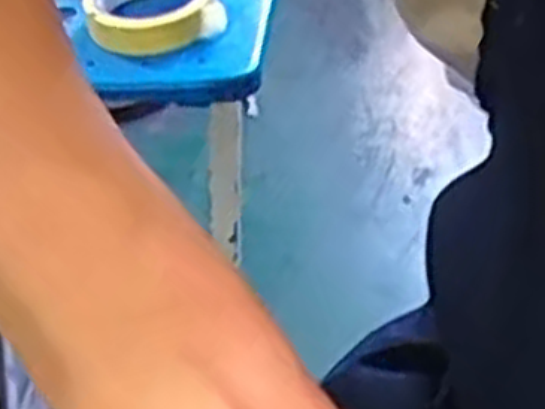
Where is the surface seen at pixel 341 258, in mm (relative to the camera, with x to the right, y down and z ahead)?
(99, 79, 1569)

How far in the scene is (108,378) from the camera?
0.837ft

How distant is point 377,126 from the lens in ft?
5.809

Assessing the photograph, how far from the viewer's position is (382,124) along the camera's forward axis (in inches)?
69.89

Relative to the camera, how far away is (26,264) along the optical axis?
272 mm

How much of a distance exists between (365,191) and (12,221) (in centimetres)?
140.2

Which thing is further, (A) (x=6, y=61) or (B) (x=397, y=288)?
(B) (x=397, y=288)

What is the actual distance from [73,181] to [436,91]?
155.8 cm

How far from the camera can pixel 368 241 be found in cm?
161.9

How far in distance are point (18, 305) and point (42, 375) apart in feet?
0.064

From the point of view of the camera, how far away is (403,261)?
151.4 centimetres

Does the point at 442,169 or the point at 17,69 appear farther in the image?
the point at 442,169

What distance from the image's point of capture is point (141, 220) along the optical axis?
10.75 inches

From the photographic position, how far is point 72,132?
0.287 metres

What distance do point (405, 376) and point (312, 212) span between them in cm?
116.2

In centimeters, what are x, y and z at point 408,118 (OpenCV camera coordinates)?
(21.9, -13.9, 176.9)

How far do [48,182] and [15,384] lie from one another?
86.6 cm

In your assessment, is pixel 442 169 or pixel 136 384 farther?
pixel 442 169

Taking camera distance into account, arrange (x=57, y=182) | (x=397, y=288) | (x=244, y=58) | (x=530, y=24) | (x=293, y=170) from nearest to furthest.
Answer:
(x=57, y=182) < (x=530, y=24) < (x=244, y=58) < (x=397, y=288) < (x=293, y=170)

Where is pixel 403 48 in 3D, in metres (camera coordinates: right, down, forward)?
(0.227, -0.271, 1.901)

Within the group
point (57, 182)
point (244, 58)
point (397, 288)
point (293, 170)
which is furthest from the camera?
point (293, 170)

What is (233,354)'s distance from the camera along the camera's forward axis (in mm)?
255

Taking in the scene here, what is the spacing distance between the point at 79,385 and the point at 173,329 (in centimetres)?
2.7
